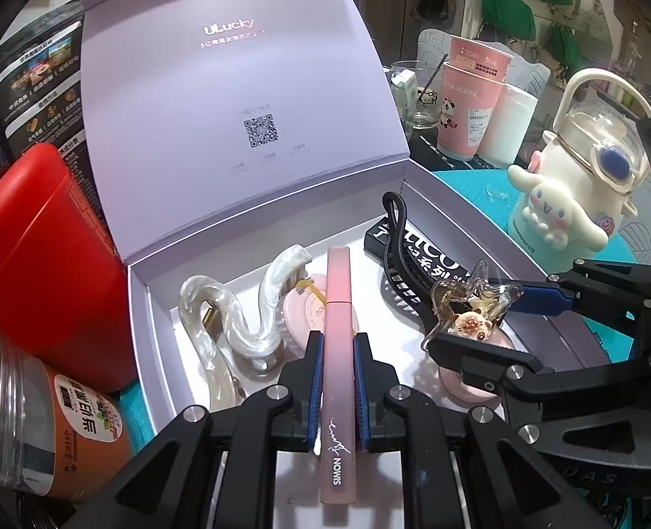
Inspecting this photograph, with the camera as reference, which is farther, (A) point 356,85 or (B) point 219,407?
(A) point 356,85

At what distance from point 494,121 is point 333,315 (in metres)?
0.356

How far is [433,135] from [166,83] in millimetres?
390

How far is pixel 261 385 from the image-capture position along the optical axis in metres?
0.145

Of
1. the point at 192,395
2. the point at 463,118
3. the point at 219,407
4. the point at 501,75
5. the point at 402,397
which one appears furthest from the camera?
the point at 463,118

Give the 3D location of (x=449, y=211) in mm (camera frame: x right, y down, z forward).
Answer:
(92, -40, 185)

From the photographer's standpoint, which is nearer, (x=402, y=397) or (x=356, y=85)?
(x=402, y=397)

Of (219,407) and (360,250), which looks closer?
(219,407)

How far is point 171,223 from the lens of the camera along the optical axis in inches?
5.57

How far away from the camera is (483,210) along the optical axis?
246 mm

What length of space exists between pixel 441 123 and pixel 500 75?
0.381ft

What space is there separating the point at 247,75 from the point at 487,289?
192 mm

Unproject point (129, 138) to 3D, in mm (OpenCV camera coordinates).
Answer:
(-118, -76, 119)

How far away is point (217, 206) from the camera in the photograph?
151mm

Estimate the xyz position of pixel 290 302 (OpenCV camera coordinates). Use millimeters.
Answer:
(-18, 19, 138)

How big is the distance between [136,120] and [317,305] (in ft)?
0.512

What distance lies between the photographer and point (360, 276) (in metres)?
0.194

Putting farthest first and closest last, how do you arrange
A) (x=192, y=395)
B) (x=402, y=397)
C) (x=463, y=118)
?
1. (x=463, y=118)
2. (x=192, y=395)
3. (x=402, y=397)

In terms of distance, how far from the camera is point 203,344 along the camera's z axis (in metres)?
0.125

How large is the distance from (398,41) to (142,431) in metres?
3.301

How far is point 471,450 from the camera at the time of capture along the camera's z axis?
2.10 inches

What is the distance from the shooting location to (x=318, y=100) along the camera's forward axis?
16.0cm

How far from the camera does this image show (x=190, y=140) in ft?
0.443
